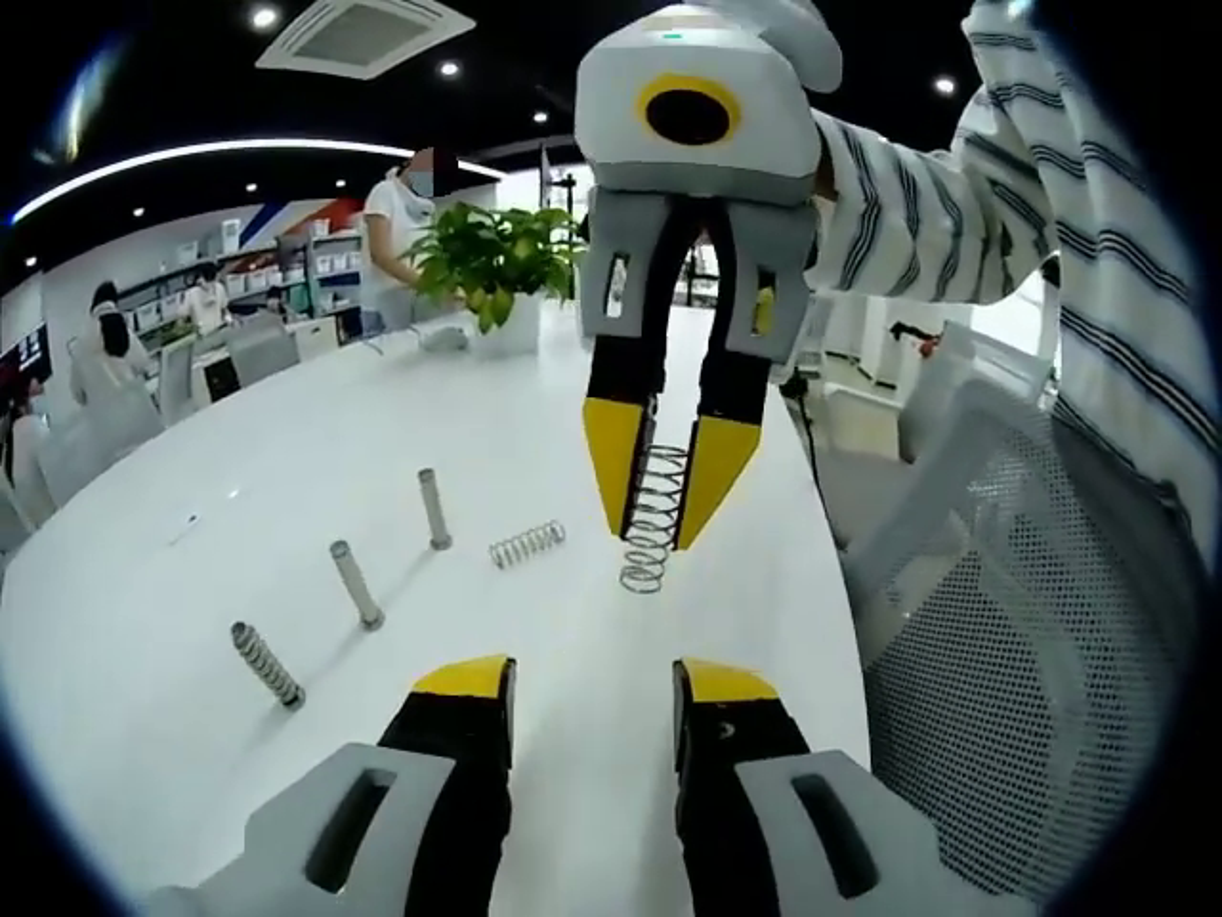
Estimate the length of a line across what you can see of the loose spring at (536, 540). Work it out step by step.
Real span: about 5.5 cm
Edges: (491, 559), (564, 530)
Apparent span = sqrt((564 - 491)^2 + (559 - 530)^2) = 79 px
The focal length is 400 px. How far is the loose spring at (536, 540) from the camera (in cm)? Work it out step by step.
Distance = focal length * real span / apparent span = 400 * 5.5 / 79 = 27.8 cm
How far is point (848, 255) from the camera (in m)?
0.160
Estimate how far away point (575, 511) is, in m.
0.311
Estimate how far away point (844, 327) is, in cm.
435.7
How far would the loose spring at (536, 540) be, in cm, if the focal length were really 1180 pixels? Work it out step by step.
Distance = focal length * real span / apparent span = 1180 * 5.5 / 79 = 82.2 cm
